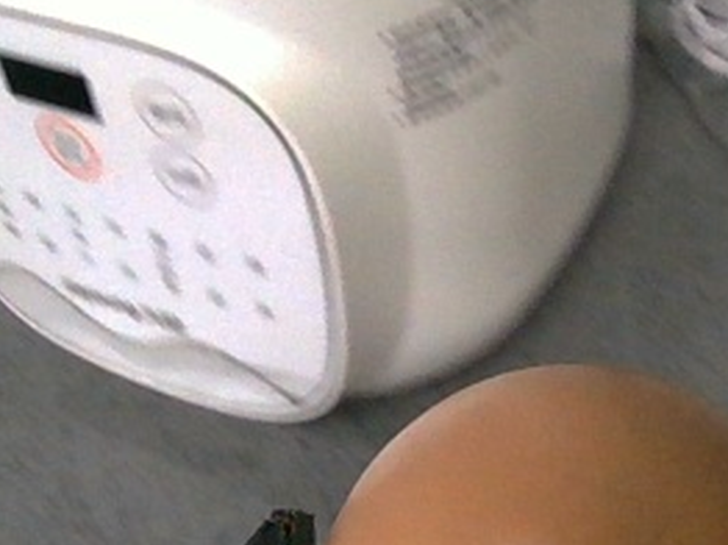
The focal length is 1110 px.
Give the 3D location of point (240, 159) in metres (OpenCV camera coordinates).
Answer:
(-0.029, -0.027, 0.266)

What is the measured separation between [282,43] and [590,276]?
7.32 inches

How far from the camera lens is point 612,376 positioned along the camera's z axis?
89 millimetres

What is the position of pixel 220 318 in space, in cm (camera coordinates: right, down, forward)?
(-3.9, 1.3, 31.1)

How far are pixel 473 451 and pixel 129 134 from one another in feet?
0.691

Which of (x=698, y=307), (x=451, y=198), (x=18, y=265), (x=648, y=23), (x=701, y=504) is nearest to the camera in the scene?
(x=701, y=504)

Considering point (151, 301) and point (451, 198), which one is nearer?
point (451, 198)

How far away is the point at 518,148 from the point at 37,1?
0.126 m

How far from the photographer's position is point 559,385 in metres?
0.087

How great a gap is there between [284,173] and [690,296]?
18.4 cm

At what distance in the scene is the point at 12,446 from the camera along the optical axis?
369 mm

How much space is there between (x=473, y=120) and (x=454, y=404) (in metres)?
0.199

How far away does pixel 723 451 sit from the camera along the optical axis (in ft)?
0.269

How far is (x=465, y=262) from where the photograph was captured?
12.11 inches

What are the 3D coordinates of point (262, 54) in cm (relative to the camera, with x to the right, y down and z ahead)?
(-2.2, -4.8, 25.0)

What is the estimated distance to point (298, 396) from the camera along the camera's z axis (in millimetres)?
320

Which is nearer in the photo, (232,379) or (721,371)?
(232,379)

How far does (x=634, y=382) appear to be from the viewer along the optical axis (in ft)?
0.290

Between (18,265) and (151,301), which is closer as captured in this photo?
(151,301)

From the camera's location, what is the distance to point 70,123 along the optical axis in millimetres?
285

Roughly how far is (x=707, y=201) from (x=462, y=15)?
193 mm

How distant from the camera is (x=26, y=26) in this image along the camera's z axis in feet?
0.883

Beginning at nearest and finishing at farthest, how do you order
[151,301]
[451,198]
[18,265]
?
[451,198] < [151,301] < [18,265]
